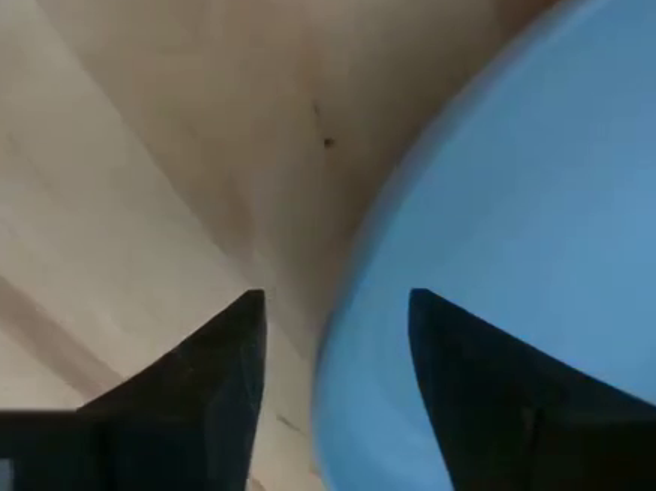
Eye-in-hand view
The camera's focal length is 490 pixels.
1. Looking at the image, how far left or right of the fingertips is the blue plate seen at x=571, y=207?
right: 5.7 centimetres
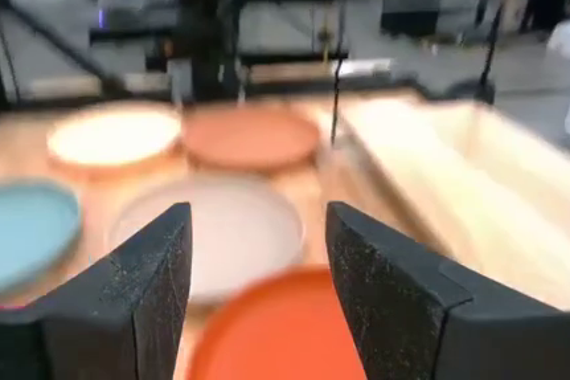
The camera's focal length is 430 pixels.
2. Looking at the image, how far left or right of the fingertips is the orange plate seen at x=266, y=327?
right: 1.8 centimetres
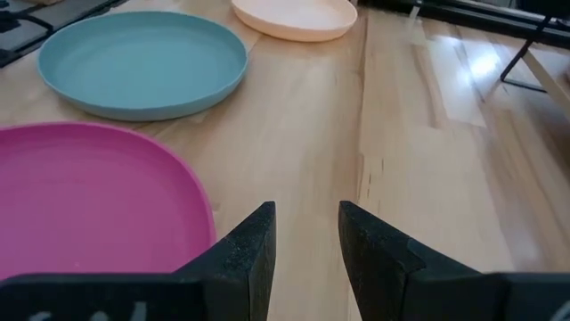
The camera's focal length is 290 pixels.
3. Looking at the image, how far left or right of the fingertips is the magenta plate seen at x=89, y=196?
left: 13.1 centimetres
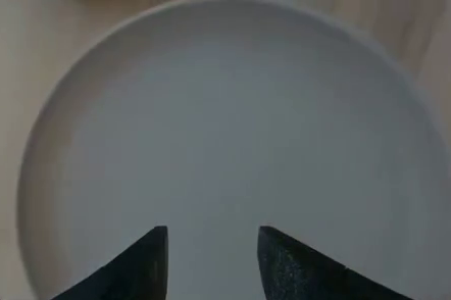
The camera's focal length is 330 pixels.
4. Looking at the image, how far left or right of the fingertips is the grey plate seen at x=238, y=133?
right: 1.8 centimetres
